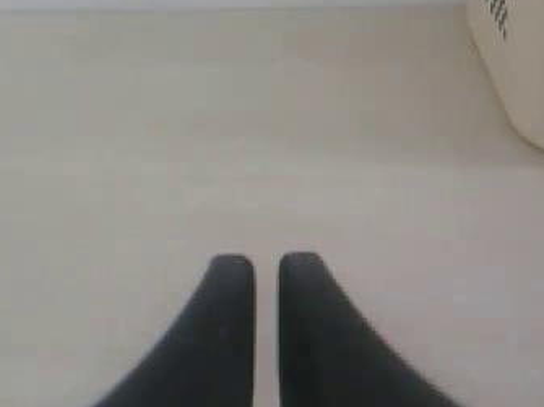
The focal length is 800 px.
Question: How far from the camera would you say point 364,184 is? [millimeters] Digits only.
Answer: 453

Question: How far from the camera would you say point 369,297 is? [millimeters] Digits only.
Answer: 381

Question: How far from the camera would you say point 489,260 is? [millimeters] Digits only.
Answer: 396

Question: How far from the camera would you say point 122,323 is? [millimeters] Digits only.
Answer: 376

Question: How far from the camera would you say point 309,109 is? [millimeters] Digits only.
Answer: 524

